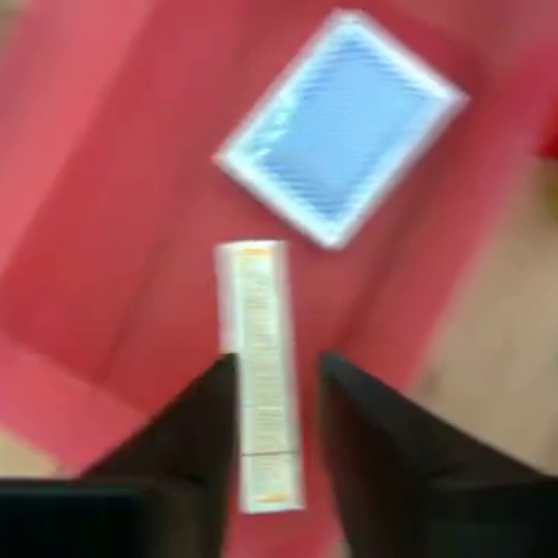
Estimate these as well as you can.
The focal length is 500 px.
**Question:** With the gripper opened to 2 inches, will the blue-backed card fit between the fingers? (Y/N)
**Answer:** N

